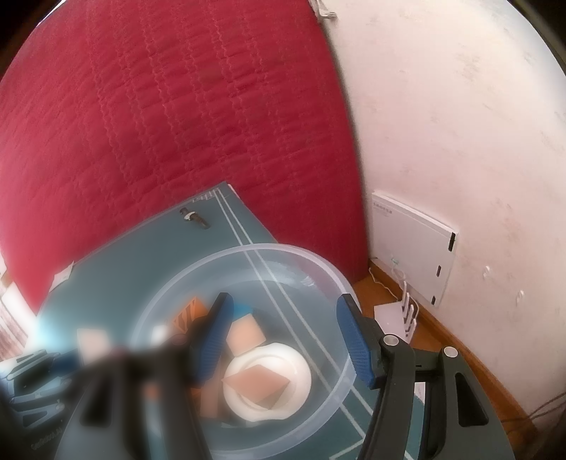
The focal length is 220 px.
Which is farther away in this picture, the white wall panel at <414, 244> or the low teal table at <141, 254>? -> white wall panel
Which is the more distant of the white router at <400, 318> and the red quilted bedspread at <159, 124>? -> white router
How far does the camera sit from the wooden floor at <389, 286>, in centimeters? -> 95.4
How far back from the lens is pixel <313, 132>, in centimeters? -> 68.0
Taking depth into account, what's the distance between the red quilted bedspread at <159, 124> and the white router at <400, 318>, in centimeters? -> 115.5
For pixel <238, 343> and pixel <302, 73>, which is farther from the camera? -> pixel <302, 73>
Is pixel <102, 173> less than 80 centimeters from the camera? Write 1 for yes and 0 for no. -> 1
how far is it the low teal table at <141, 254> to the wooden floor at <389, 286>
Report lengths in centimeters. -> 100.5
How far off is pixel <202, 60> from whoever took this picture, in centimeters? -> 45.6
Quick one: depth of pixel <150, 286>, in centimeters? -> 30.4
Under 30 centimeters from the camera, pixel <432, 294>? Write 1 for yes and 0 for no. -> 0
